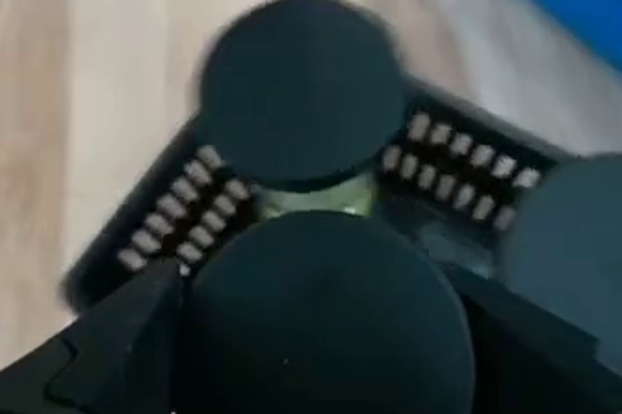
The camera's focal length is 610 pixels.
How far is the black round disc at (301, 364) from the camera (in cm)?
8.8
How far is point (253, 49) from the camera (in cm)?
13.6
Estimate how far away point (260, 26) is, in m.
0.14
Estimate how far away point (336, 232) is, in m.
0.09
